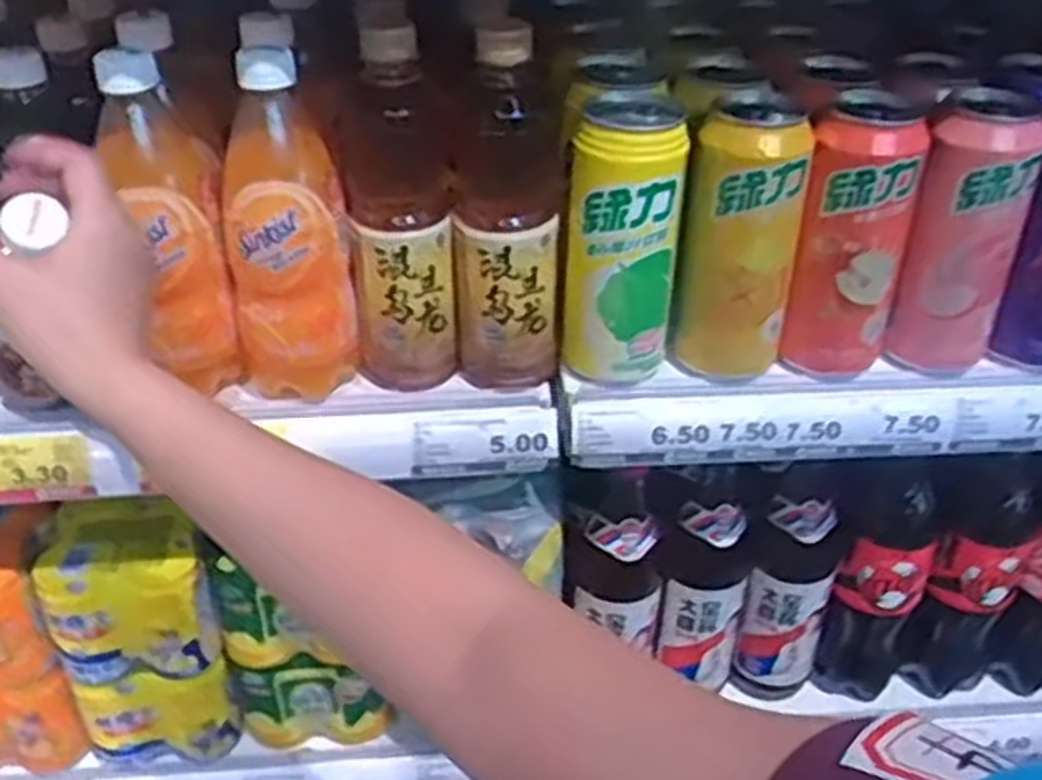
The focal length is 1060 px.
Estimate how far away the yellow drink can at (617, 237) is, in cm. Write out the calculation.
Edges: (633, 92), (619, 384)
Actual size ≈ 17.3 cm
Size in the image = sqrt((633 - 619)^2 + (384 - 92)^2) = 292 px
Distance = focal length * actual size / size in the image = 1060 * 17.3 / 292 = 62.8 cm
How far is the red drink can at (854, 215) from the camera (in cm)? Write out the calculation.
Edges: (879, 91), (834, 378)
Actual size ≈ 17.4 cm
Size in the image = sqrt((879 - 834)^2 + (378 - 91)^2) = 291 px
Distance = focal length * actual size / size in the image = 1060 * 17.4 / 291 = 63.4 cm
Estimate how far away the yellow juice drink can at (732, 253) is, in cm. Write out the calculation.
Edges: (762, 93), (717, 380)
Actual size ≈ 17.1 cm
Size in the image = sqrt((762 - 717)^2 + (380 - 93)^2) = 291 px
Distance = focal length * actual size / size in the image = 1060 * 17.1 / 291 = 62.3 cm
